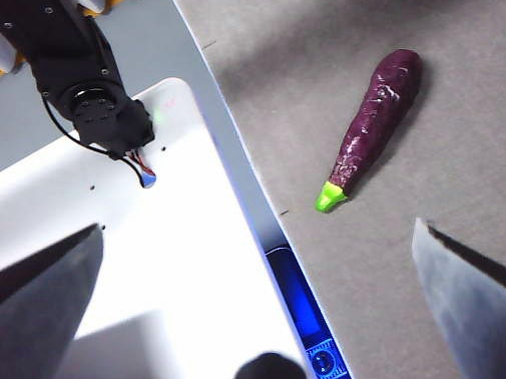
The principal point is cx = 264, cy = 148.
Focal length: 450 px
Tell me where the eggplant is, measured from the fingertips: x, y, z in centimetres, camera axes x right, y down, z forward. [11.7, -8.7, 27.1]
